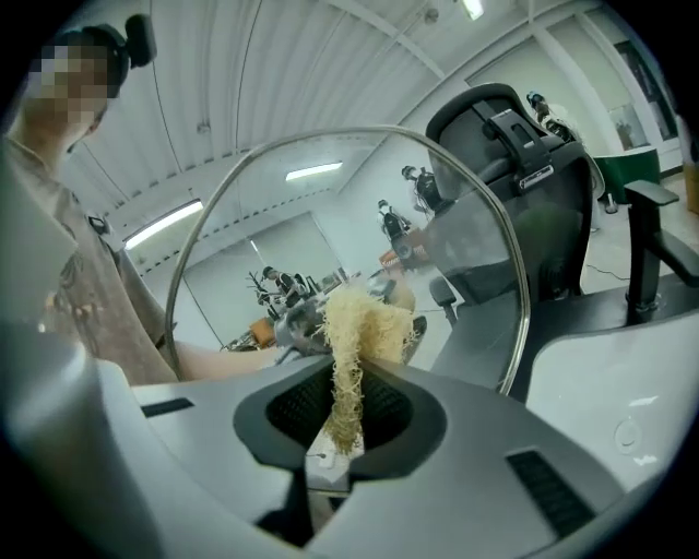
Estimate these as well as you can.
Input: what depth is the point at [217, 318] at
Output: approximately 3.06 m
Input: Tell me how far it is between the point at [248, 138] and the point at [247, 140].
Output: approximately 0.03 m
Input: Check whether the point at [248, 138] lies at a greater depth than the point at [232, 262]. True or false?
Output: false
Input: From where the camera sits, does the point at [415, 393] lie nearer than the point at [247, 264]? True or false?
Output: true
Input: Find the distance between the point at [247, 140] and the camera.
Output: approximately 1.57 m
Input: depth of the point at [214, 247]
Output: approximately 3.09 m
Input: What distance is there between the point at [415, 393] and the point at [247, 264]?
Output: approximately 4.29 m
